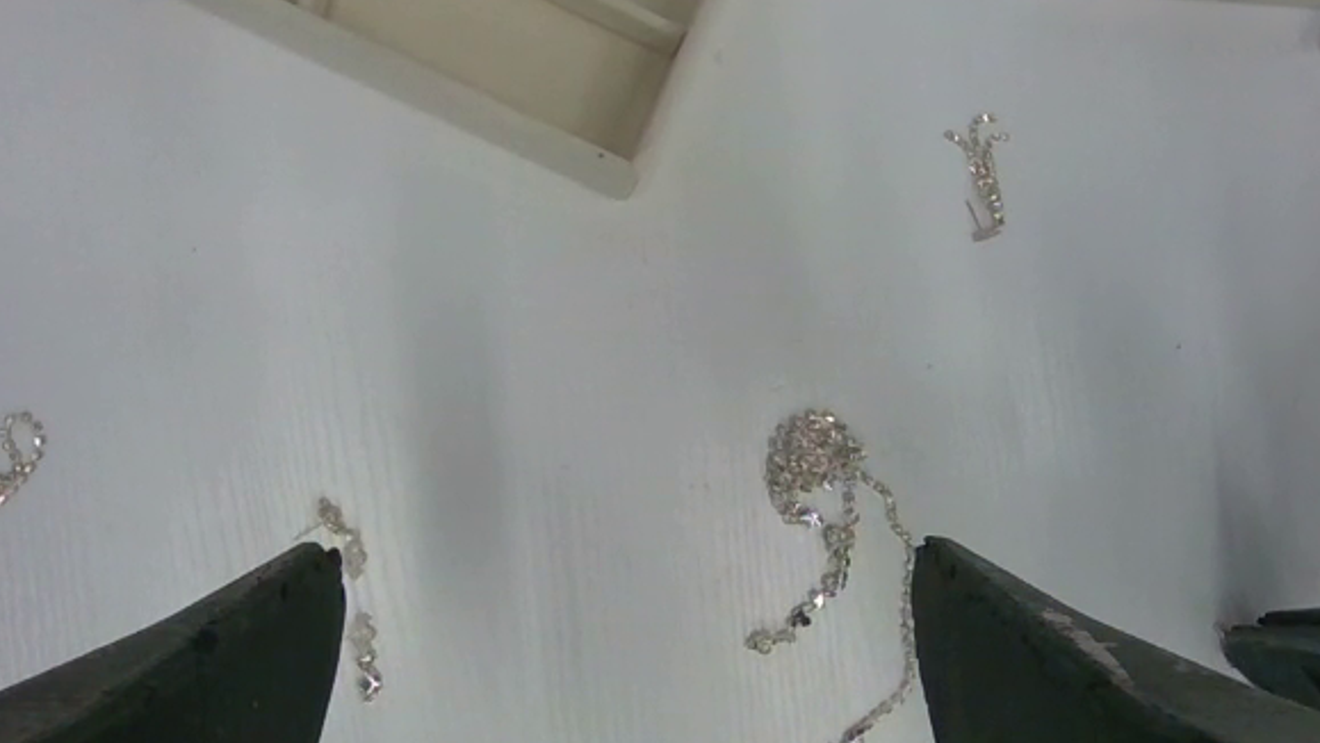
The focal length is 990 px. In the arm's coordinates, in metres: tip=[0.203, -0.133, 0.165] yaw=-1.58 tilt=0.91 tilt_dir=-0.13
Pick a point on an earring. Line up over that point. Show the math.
Earring: at (979, 144)
Going straight down, the gripper lands at: (550, 513)
Offset right in the picture: about 0.141 m
Offset up in the picture: about 0.119 m
Picture right, in the arm's axes = (cos(yaw), sin(yaw)) = (cos(-1.58), sin(-1.58)) = (-0.009, -1.000)
Picture up, in the arm's axes = (-sin(yaw), cos(yaw)) = (1.000, -0.009)
Move = offset right * picture right + offset up * picture up = 0.141 * (-0.009, -1.000) + 0.119 * (1.000, -0.009) = (0.118, -0.142) m
Target = tip + move = (0.203, -0.133) + (0.118, -0.142) = (0.321, -0.275) m
Length of the move = sqrt(0.118^2 + (-0.142)^2) = 0.185 m
Lined up before moving (within 0.02 m)? 0.185 >= 0.02, so no
